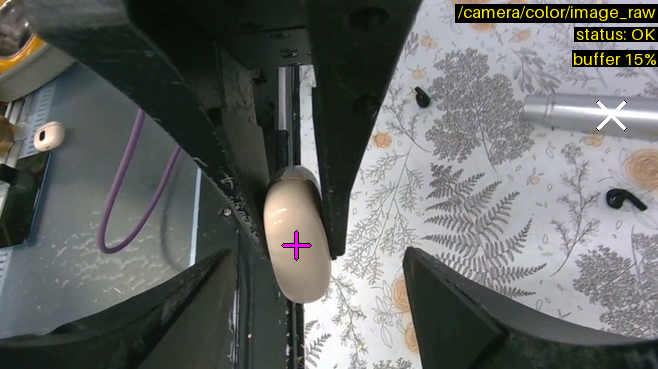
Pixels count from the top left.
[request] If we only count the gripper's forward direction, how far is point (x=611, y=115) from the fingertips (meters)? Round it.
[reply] About 0.20 m.
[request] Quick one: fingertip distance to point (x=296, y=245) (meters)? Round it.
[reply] Estimated at 0.01 m.
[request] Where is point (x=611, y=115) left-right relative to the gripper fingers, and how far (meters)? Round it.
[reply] Best guess: 0.26 m right.
